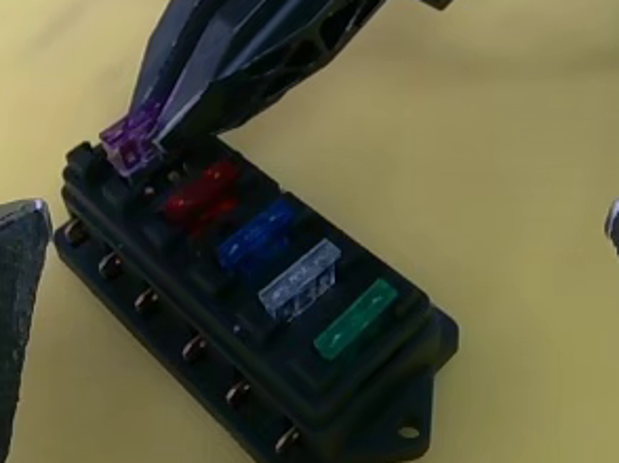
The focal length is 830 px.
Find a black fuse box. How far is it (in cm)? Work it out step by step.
Location: (295, 335)
Endpoints: (140, 177), (418, 455)
Size in the image = √((418 − 140)² + (455 − 177)²) = 393 px
Actual size ≈ 8.1 cm
Depth = focal length × actual size ÷ size in the image = 830 × 8.1 ÷ 393 = 17.1 cm
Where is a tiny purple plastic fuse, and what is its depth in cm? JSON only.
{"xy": [127, 142], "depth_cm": 17.8}
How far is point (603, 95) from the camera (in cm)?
22.2
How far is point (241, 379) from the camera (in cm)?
16.6
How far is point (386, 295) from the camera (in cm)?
15.6
